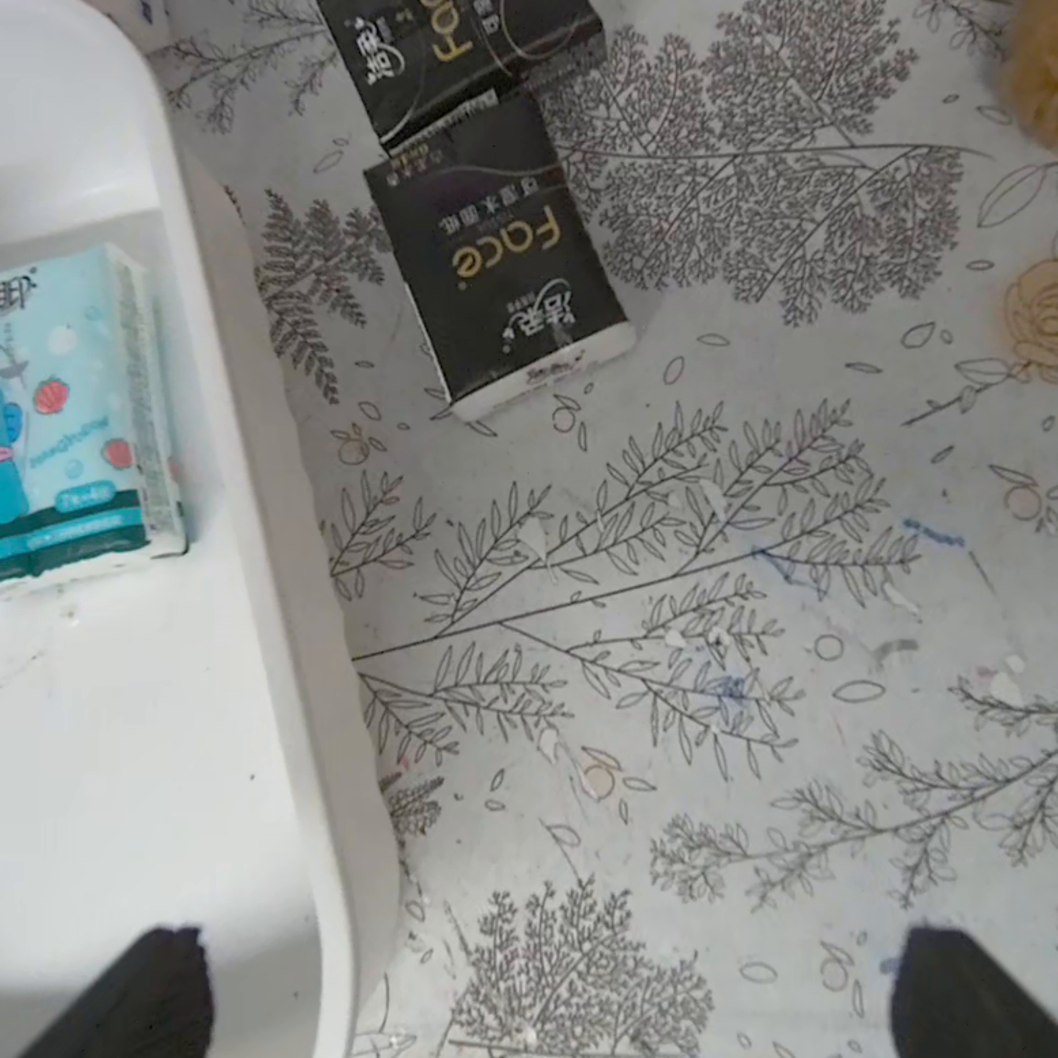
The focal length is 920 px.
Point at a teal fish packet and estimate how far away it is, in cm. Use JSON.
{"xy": [33, 347], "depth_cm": 21.9}
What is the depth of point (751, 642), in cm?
21.7
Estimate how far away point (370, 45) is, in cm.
23.1
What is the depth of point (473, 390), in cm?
21.5
